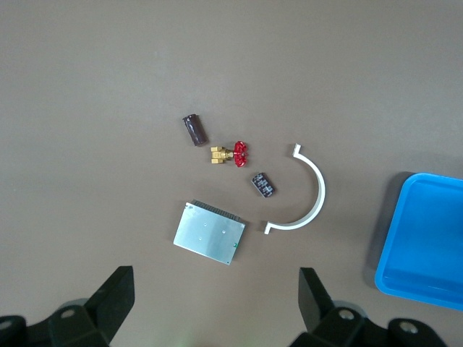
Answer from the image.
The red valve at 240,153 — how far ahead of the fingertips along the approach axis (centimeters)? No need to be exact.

around 39 centimeters

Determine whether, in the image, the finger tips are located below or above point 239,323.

above

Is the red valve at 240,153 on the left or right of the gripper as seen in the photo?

right

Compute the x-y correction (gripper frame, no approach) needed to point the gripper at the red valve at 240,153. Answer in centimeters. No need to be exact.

2 centimeters right, 7 centimeters up

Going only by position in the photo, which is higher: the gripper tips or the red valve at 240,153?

the red valve at 240,153

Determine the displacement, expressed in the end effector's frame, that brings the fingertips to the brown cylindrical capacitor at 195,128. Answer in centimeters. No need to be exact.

7 centimeters left, 12 centimeters up, 42 centimeters forward

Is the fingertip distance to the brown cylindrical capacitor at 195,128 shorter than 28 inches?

yes

